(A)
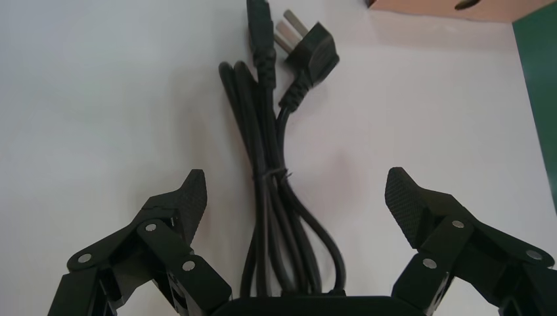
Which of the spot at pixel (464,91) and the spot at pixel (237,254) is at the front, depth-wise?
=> the spot at pixel (237,254)
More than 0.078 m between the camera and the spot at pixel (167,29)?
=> yes
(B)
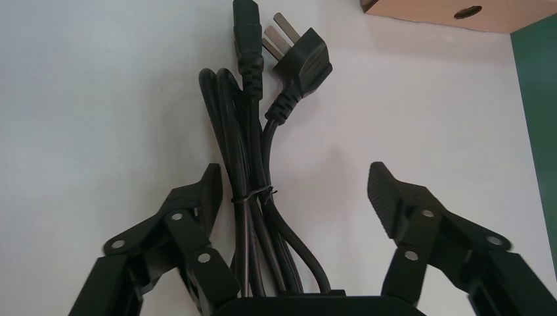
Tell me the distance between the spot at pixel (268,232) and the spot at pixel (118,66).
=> 0.121 m
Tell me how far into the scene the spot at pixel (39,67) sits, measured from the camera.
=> 0.139 m
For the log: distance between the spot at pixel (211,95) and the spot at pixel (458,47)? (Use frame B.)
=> 0.247 m
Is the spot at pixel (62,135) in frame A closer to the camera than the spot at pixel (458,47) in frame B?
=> yes
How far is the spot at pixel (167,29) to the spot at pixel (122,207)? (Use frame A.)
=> 0.111 m
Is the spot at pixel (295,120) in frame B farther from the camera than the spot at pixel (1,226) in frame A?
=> yes
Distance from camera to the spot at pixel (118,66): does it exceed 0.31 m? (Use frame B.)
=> no
